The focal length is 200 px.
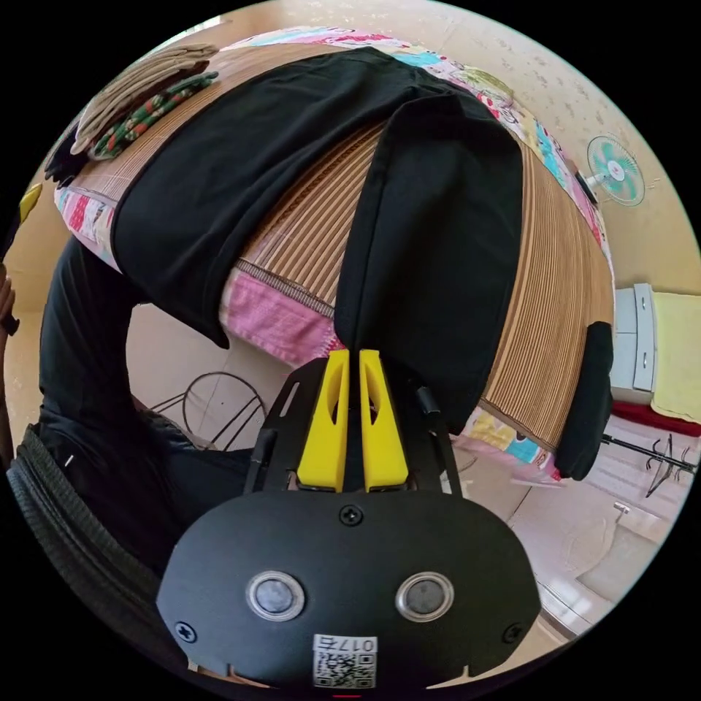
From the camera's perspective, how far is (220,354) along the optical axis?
28.76 inches

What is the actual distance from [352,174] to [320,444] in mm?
262

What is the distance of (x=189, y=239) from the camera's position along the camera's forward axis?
15.2 centimetres

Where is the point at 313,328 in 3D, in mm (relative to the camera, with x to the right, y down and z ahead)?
(-35, -27, 185)

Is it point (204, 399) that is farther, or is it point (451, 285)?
point (204, 399)

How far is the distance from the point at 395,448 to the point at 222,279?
0.20m

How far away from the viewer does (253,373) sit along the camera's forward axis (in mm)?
747

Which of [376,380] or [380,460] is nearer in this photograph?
[380,460]

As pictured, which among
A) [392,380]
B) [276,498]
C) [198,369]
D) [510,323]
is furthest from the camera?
[198,369]

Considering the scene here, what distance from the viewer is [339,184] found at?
17.6cm

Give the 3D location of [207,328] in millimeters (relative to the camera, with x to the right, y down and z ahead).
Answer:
(-164, -34, 198)

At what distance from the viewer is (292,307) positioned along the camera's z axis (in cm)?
17.7

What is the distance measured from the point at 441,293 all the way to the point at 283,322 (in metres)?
0.15

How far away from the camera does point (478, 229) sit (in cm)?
18.0

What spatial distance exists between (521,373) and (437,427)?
9.68 inches

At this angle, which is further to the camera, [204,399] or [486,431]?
[204,399]

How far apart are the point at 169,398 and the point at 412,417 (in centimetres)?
107.5

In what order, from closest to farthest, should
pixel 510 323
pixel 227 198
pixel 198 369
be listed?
1. pixel 227 198
2. pixel 510 323
3. pixel 198 369

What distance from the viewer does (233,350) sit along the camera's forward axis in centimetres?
73.9

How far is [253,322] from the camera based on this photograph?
0.601ft

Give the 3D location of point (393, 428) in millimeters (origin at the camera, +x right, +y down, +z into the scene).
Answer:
(16, 26, 74)

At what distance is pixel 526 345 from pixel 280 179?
14.27 inches

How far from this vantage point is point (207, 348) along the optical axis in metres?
0.72
